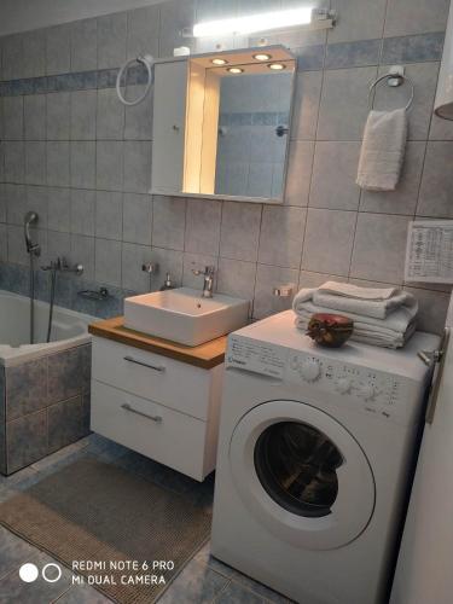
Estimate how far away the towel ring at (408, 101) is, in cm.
162.3
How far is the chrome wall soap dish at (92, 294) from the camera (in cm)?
261.9
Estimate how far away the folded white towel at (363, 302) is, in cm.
152.8
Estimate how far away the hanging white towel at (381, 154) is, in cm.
163.6
